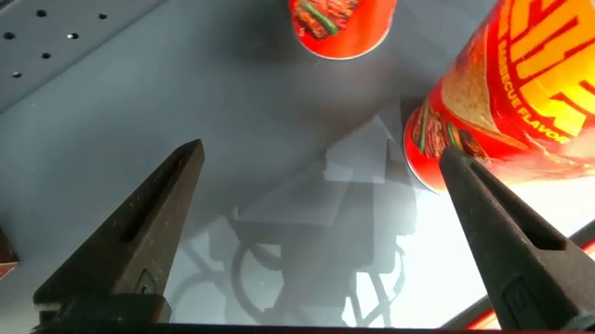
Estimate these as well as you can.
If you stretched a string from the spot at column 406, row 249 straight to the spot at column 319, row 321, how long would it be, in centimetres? ~7 cm.
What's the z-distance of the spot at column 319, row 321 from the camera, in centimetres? ~18 cm.
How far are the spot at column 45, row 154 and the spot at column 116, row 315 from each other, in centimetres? ~23 cm.
